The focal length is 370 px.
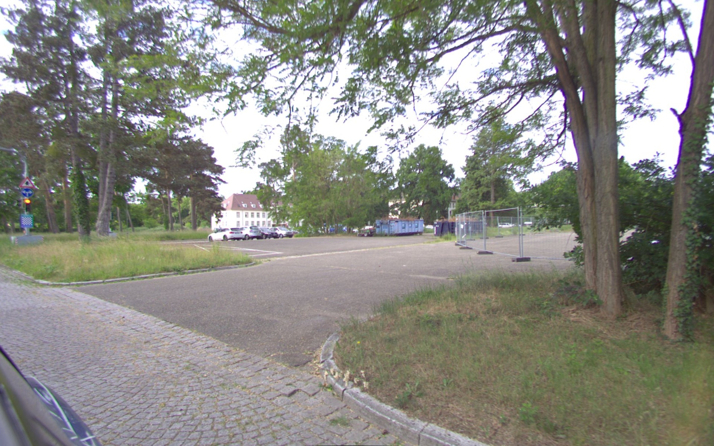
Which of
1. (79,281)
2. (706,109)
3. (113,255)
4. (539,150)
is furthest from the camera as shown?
(113,255)

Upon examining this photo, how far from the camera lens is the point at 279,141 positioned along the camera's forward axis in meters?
5.27

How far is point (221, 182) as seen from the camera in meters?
58.2

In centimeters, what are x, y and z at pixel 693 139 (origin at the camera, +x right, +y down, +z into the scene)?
(356, -83, 386)

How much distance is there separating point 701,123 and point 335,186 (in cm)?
387

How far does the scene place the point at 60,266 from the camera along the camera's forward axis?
12.3 meters

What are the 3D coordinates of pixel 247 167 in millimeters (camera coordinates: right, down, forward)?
(-1409, -714, 5019)

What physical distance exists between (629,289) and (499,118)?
8.86 feet

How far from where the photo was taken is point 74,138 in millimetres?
26169

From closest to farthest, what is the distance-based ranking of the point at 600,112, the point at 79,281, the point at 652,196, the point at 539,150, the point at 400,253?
the point at 600,112, the point at 652,196, the point at 539,150, the point at 79,281, the point at 400,253

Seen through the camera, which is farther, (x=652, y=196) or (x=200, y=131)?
(x=652, y=196)

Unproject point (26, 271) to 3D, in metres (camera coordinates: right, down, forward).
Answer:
(-11.64, 1.74, 13.27)

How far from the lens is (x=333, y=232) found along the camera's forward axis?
41.9m

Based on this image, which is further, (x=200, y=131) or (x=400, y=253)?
(x=400, y=253)

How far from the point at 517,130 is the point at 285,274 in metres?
7.56

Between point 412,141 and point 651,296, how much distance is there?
12.7 feet

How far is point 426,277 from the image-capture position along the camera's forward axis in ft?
35.2

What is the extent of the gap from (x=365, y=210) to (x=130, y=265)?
100ft

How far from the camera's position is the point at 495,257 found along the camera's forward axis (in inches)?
629

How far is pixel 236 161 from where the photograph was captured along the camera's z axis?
5136 mm

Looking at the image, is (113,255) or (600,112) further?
(113,255)

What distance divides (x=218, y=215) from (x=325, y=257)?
42623 millimetres

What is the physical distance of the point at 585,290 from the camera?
18.9 feet
